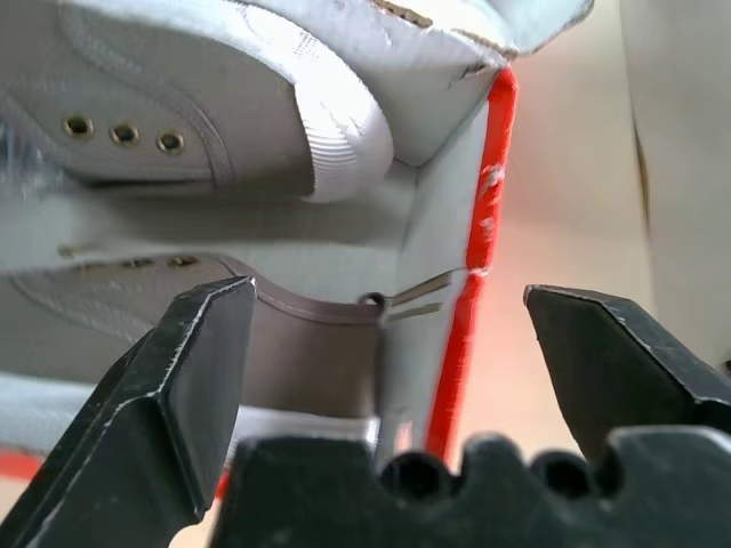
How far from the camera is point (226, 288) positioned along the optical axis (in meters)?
0.088

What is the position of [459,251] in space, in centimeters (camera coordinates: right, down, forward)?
(2.6, -0.6, 11.5)

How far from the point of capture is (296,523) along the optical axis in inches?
1.74

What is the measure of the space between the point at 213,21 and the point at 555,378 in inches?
4.55

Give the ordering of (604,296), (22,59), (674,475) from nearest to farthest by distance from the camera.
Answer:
(674,475), (604,296), (22,59)

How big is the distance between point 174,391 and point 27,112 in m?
0.109

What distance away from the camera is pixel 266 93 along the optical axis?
0.387ft

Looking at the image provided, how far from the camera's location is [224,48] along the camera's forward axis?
11.2 cm

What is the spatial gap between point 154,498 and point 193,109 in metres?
0.099

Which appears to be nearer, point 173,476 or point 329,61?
point 173,476

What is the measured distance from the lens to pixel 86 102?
120 millimetres

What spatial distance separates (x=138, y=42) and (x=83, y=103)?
2.4 cm

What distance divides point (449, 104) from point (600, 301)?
0.081m

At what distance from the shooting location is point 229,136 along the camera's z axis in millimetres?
127

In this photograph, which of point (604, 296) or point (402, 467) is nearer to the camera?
point (402, 467)

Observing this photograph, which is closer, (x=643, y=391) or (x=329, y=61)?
(x=643, y=391)

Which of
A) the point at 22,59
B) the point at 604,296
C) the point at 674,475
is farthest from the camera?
the point at 22,59

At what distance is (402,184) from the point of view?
0.192m

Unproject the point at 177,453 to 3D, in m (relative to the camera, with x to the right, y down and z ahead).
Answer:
(-0.025, 0.025, 0.063)

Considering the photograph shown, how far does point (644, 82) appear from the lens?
249mm

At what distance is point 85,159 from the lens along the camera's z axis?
5.31 inches

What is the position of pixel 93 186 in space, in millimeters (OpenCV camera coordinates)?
(-97, -32, 162)

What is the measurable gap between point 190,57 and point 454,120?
0.255ft
